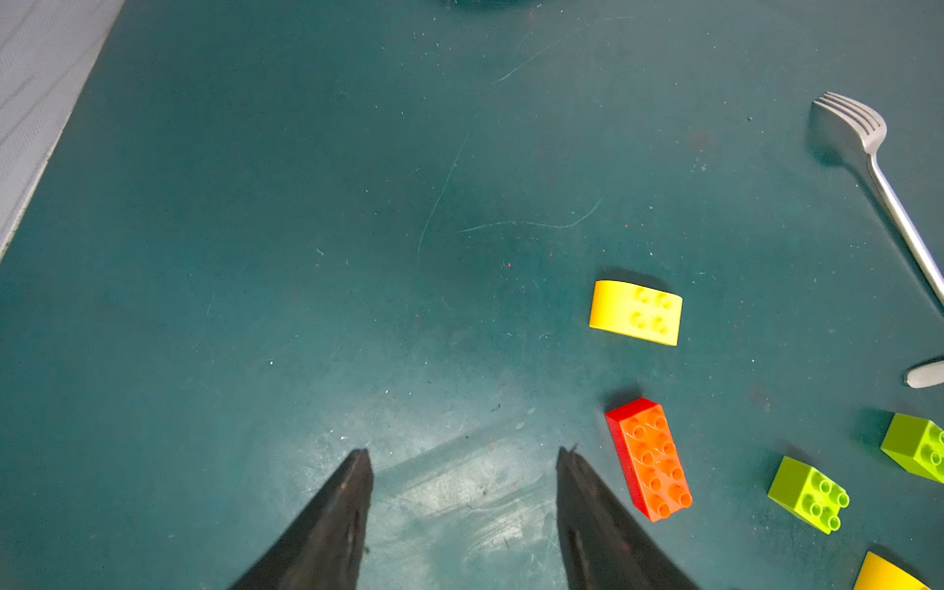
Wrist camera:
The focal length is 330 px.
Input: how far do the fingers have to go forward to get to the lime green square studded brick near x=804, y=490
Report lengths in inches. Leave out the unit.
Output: 3.2
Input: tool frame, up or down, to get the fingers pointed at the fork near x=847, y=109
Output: up
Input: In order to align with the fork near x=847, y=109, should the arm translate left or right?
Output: right
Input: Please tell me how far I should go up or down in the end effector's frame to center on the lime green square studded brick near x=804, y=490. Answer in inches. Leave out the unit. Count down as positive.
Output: 5.2
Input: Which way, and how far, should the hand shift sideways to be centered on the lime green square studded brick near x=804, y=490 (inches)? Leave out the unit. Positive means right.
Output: 9.2
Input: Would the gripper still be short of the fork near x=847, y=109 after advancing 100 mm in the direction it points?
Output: Yes
